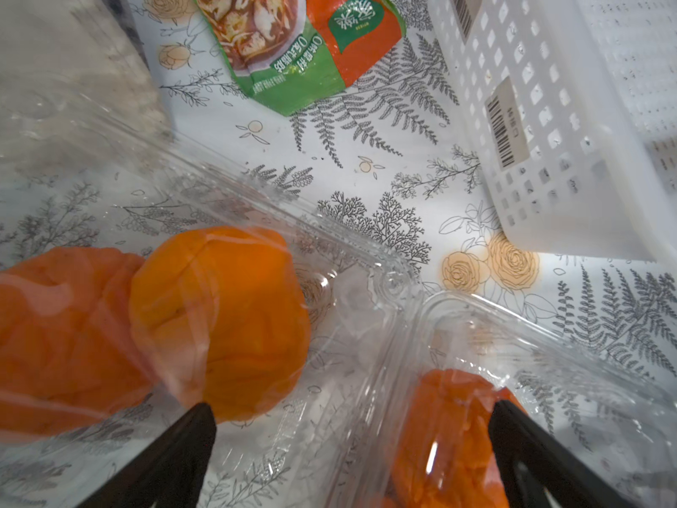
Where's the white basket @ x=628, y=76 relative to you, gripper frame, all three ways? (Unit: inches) right 9.4 inches, up 4.1 inches, forward 8.6 inches
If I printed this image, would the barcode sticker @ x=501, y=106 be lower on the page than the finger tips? no
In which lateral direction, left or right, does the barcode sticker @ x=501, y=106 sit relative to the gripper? right
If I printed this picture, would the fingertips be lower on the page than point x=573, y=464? no
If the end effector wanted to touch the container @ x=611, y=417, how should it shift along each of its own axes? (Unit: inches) right 6.6 inches, down 3.3 inches, forward 2.2 inches
